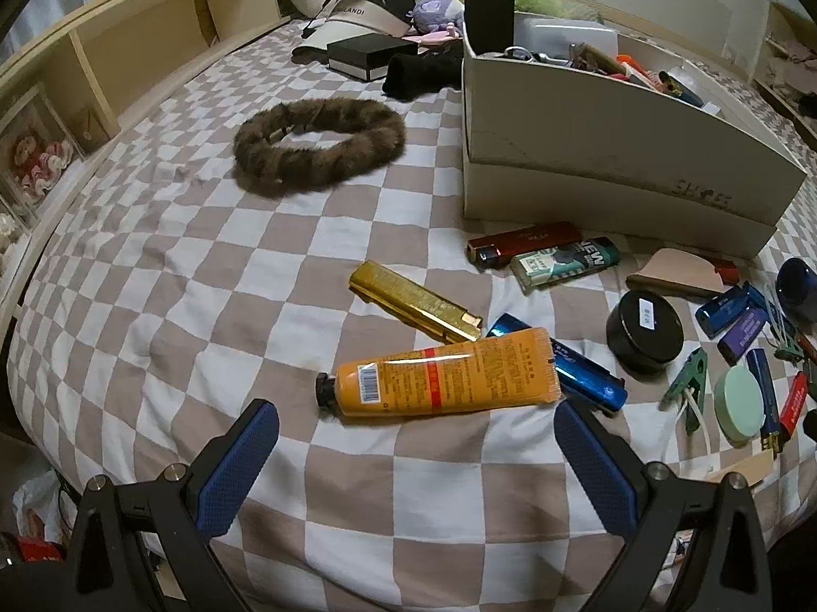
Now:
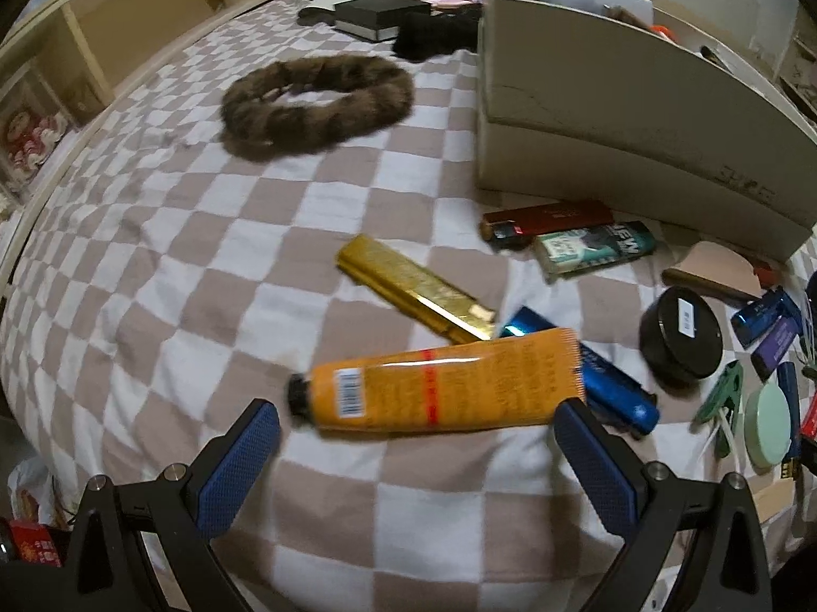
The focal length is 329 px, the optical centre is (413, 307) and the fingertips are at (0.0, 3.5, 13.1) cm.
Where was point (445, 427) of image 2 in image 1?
[446, 409]
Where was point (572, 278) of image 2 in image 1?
[545, 289]
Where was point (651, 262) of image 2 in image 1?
[616, 271]
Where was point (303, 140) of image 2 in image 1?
[310, 179]
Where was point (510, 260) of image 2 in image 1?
[493, 277]
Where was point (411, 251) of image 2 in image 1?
[411, 273]
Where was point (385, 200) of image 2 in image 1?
[386, 232]
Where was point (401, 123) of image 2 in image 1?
[395, 162]
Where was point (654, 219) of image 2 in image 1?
[619, 233]
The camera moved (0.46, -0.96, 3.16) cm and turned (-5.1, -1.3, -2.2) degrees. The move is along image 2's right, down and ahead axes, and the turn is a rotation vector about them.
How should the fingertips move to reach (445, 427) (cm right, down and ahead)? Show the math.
Same point in image 1: (446, 409)
Lens distortion: small
With the camera's turn undone = (446, 409) rotated by (5.1, 1.3, 2.2) degrees = (449, 379)
Parallax in y = 379 - 427 = -48 px
Pixels from centre = 379 - 307 = 72 px
Depth = (focal length × move down - pixels from centre × move ahead) / parallax = (329 × (-0.96) - 72 × 3.16) / (-48) = (-315.84 - 227.52) / (-48) = -543.36 / (-48) = 11.3 cm
Right of the camera ≈ 1.1 cm
Down from the camera ≈ 4.3 cm
From the fingertips = (right, down, depth) - fingertips = (1.1, 4.3, 11.3) - (0.0, 3.5, 13.1) = (1.1, 0.8, -1.8) cm
Between the fingers? yes
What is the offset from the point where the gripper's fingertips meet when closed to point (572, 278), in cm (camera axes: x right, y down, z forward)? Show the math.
Same point in image 1: (545, 289)
Lens distortion: too large to triangulate
Estimated depth ≈ 14.8 cm
Right of the camera ≈ 7.8 cm
Down from the camera ≈ -1.4 cm
From the fingertips = (right, down, depth) - fingertips = (7.8, -1.4, 14.8) - (0.0, 3.5, 13.1) = (7.8, -4.9, 1.7) cm
Between the fingers? no
